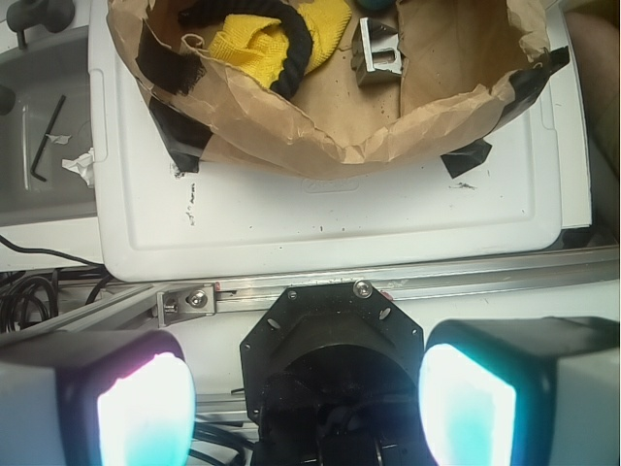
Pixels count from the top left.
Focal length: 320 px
- Looking from the camera, how much further away is point column 479, row 246 than point column 466, row 124?
[1] 111mm
[2] 61mm
- [1]
- Say whether point column 390, row 210 is located less than 100mm from the camera that shot this.
[1] No
[2] Yes
- [1]
- How far are point column 466, row 124 and point column 520, row 131 from each other?
[1] 165mm
[2] 78mm
[3] 37mm
[4] 350mm
- [1]
